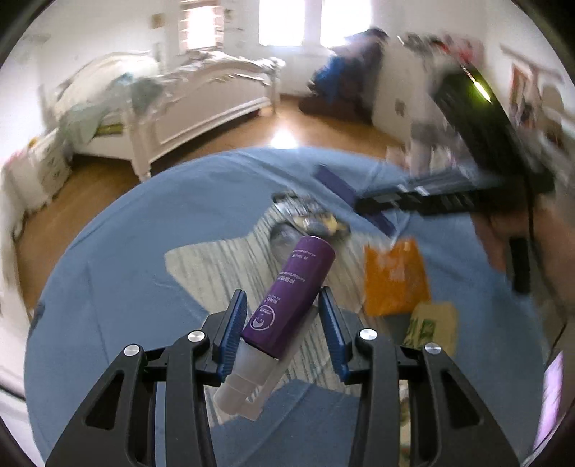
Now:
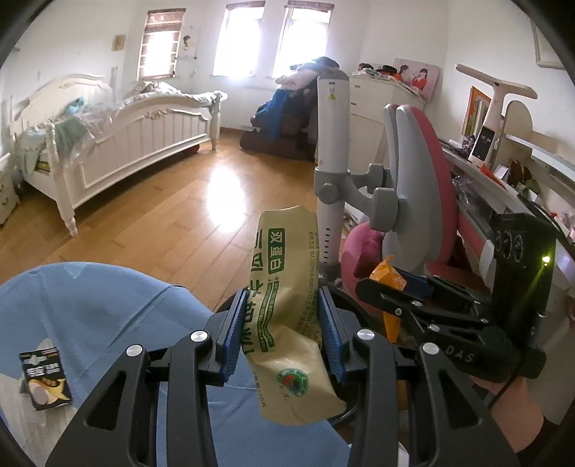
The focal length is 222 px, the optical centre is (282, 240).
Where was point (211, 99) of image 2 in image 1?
[270, 65]
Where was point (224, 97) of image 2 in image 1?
[282, 64]
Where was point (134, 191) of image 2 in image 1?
[206, 148]
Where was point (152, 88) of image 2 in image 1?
[210, 56]
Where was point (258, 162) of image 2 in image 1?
[320, 123]
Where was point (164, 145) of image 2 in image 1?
[230, 107]
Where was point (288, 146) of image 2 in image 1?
[347, 109]
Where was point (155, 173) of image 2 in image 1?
[222, 133]
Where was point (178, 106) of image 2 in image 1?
[242, 71]
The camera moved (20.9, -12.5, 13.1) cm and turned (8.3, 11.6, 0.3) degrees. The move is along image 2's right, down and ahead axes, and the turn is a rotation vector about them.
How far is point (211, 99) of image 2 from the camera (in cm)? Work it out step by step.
In image 1: (270, 65)
Lens distortion: too large to triangulate
Depth ≈ 190.3 cm
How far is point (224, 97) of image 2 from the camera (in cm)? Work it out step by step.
In image 1: (282, 64)
Lens distortion: too large to triangulate
Depth ≈ 206.6 cm
